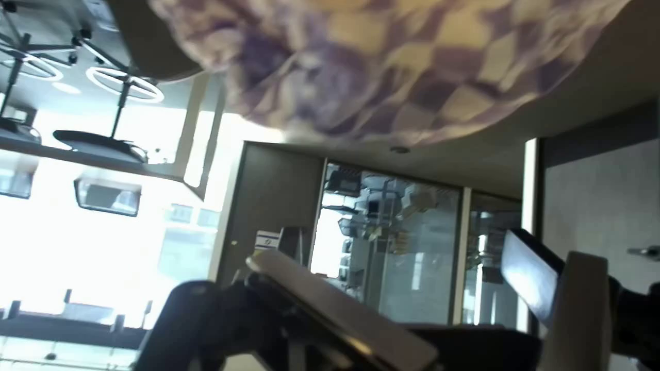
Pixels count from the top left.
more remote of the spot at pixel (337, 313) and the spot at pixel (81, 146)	The spot at pixel (81, 146).
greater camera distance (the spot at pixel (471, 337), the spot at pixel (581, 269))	The spot at pixel (581, 269).
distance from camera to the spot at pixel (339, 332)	82 mm.
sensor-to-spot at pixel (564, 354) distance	77 mm.
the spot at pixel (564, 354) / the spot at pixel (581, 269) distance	54 mm.
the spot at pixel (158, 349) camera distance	80 mm.
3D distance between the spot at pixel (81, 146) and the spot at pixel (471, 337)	3098 mm.
